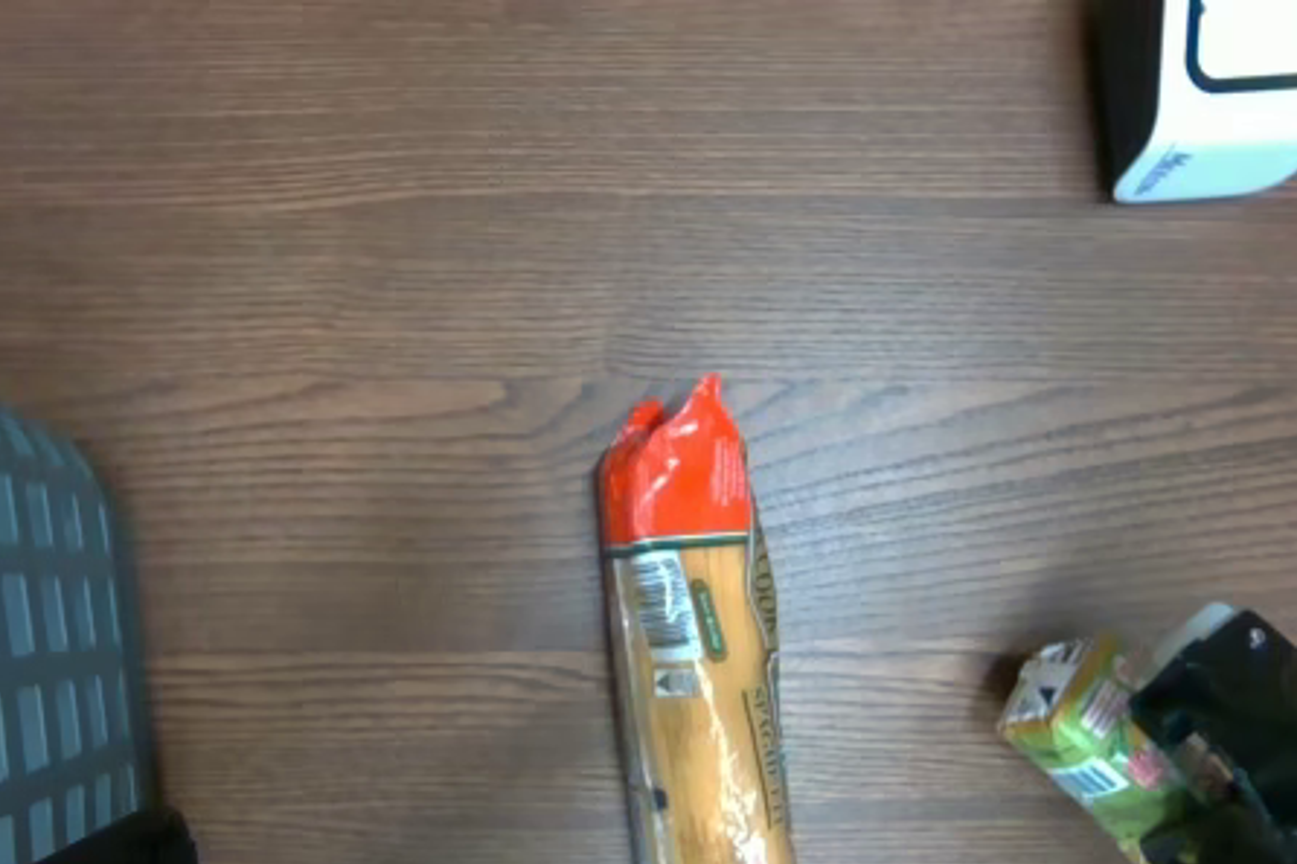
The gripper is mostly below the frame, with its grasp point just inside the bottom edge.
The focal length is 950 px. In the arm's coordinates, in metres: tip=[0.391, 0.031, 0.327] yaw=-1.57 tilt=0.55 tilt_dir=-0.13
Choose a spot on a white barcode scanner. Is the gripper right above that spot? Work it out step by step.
White barcode scanner: at (1228, 71)
Spot straight below the gripper: (621, 673)
Error right in the picture ~ 0.251 m
Error up in the picture ~ 0.255 m
Picture right, in the arm's axes = (cos(yaw), sin(yaw)) = (cos(-1.57), sin(-1.57)) = (0.001, -1.000)
Picture up, in the arm's axes = (-sin(yaw), cos(yaw)) = (1.000, 0.001)
Move = error right * picture right + error up * picture up = 0.251 * (0.001, -1.000) + 0.255 * (1.000, 0.001) = (0.255, -0.251) m
Target = tip + move = (0.391, 0.031) + (0.255, -0.251) = (0.646, -0.220) m
Distance to move = sqrt(0.255**2 + (-0.251)**2) = 0.358 m
Lined up (within 0.02 m)? 0.358 >= 0.02, so no
